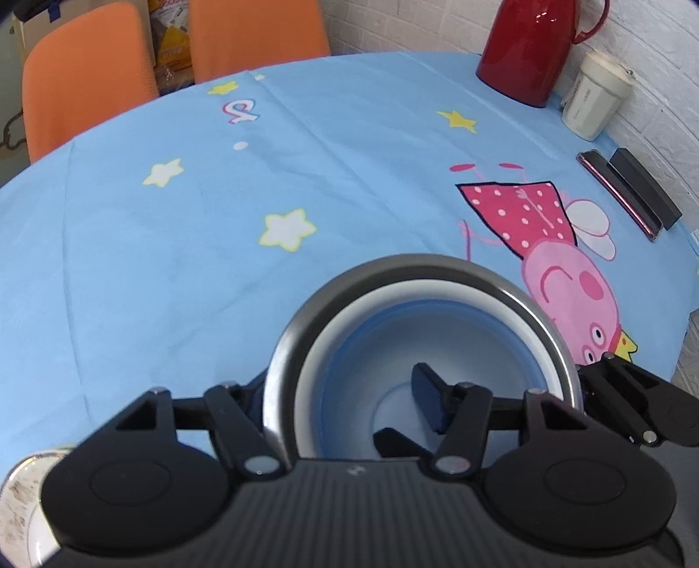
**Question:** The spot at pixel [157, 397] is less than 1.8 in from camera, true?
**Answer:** no

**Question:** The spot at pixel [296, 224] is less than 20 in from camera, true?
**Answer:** yes

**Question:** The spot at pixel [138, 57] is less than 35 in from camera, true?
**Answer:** yes

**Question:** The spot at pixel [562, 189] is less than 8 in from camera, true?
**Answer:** no

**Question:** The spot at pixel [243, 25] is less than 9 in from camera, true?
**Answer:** no

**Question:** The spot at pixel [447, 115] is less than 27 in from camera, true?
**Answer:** yes

